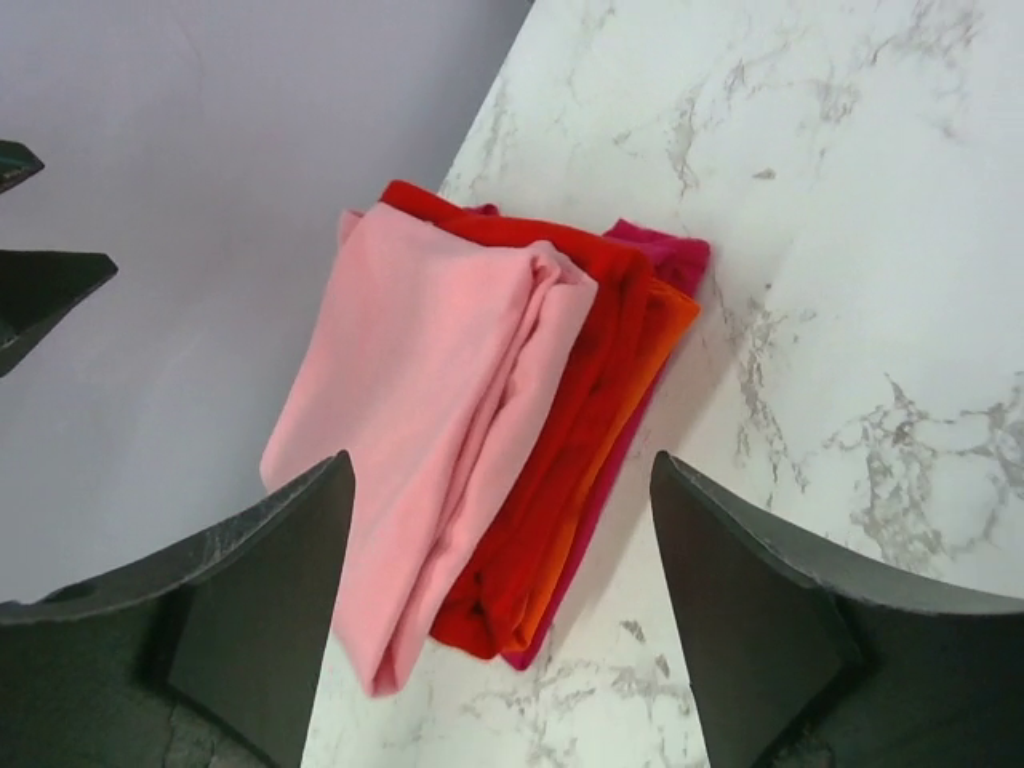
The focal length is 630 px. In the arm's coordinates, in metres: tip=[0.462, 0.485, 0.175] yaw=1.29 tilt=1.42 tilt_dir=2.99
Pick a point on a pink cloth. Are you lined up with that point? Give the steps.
Pink cloth: at (445, 335)
Where the gripper would land, going straight down: (763, 575)
Gap right in the image ≈ -0.086 m
Gap up in the image ≈ 0.107 m
Image right, in the arm's axes = (cos(yaw), sin(yaw)) = (cos(1.29), sin(1.29)) = (0.277, 0.961)
Image up, in the arm's axes = (-sin(yaw), cos(yaw)) = (-0.961, 0.277)
Move = gap right * image right + gap up * image up = -0.086 * (0.277, 0.961) + 0.107 * (-0.961, 0.277) = (-0.127, -0.053) m
New position = tip + move = (0.462, 0.485) + (-0.127, -0.053) = (0.335, 0.432) m
Length of the move = sqrt((-0.127)^2 + (-0.053)^2) = 0.138 m
Lined up (within 0.02 m)? 0.138 >= 0.02, so no
